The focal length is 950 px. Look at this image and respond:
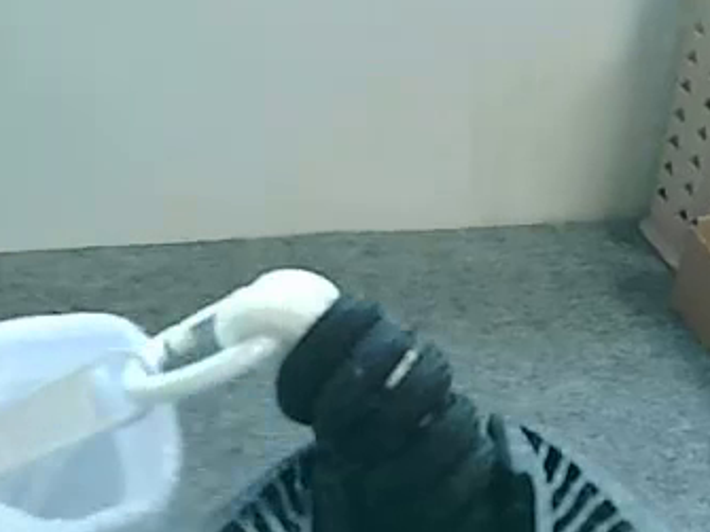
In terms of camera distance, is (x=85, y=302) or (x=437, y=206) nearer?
(x=85, y=302)

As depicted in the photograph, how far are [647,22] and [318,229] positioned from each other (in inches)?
8.53

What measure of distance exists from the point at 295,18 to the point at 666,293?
242 millimetres

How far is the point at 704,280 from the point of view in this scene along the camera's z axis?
18.15 inches

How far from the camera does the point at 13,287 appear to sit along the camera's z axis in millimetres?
479

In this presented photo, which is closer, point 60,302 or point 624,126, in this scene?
point 60,302

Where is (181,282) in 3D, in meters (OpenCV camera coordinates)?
(-0.084, 0.008, 0.488)

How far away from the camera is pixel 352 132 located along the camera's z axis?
0.515 metres

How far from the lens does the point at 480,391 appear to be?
42.5 cm

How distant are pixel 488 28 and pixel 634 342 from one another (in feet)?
0.592

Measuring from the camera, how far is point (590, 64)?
20.51 inches

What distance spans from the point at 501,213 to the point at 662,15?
0.144m

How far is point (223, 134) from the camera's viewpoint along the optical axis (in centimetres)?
50.1

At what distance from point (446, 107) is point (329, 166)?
0.232 feet

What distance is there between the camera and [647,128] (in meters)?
0.550

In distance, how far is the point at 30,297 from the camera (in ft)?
1.549

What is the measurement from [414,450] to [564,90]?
0.448 meters

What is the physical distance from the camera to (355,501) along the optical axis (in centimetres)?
11.2

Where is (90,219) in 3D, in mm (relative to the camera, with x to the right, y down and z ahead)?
(-132, -24, 509)

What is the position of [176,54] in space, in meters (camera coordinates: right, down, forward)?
(-0.084, -0.101, 0.474)
